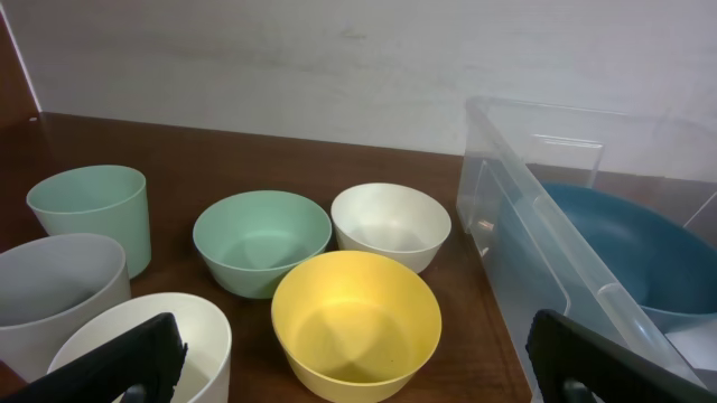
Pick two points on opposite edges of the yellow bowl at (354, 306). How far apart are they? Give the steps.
Actual span ≈ 11.4 cm
Opposite edges: (298, 377), (407, 267)
Span in the image = √((407 - 298)² + (377 - 267)²) = 155 px
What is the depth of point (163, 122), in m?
0.61
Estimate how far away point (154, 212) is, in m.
0.41
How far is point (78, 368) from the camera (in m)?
0.07
